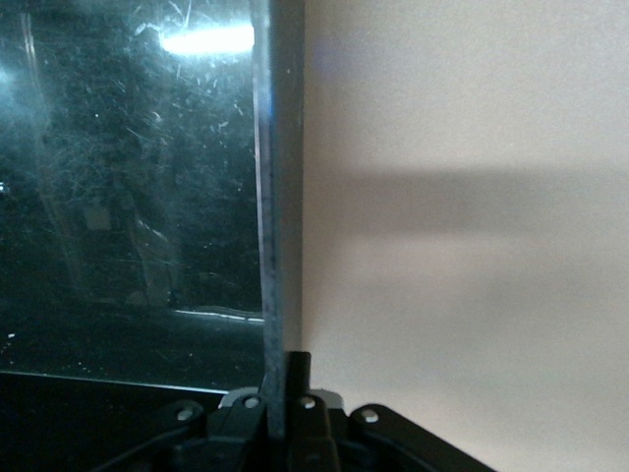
Would you say pixel column 394, row 457 or pixel column 81, row 157 is farther from the camera?
Answer:
pixel column 81, row 157
Which one's further back, pixel column 257, row 94 or pixel column 592, row 45?
Answer:
pixel column 592, row 45
What's the camera's distance to pixel column 22, row 66 (mm)? Number only.
Answer:
169
So how far away from us is pixel column 381, row 359 in this picture (mm)? Number only.
Answer:
211
How far would I have to move to get from pixel column 394, row 457 to pixel column 22, row 66 in a straight line (mm)? Number only.
Answer:
215
What depth does the camera see pixel column 147, row 294 at (mm)? Number only.
Answer:
204
